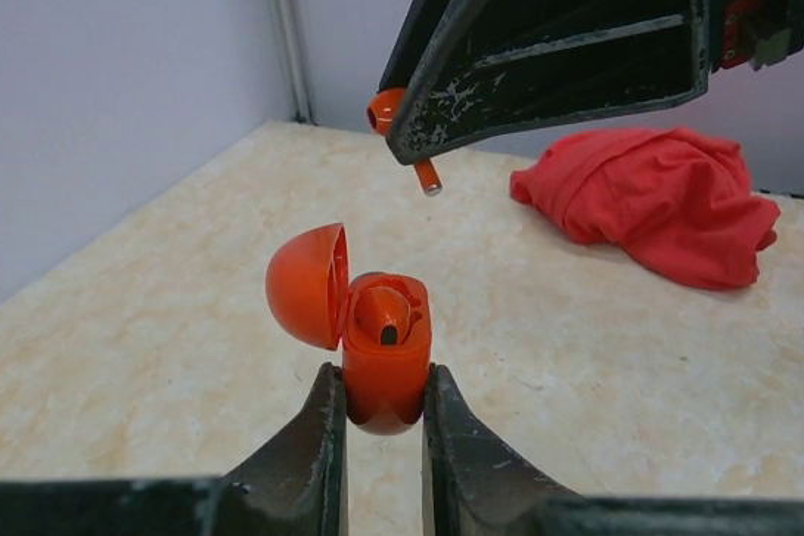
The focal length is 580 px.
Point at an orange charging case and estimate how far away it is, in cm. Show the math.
Position in the image: (375, 313)
Opposite edges: (300, 234), (423, 400)
Apparent span = sqrt((423 - 300)^2 + (400 - 234)^2) = 207 px
True span ≈ 4.8 cm
Distance from the camera = focal length * true span / apparent span = 580 * 4.8 / 207 = 13.4 cm
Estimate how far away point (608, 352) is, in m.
0.462
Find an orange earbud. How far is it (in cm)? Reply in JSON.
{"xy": [382, 107], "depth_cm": 16.3}
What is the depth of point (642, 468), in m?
0.381
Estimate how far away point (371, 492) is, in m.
0.386
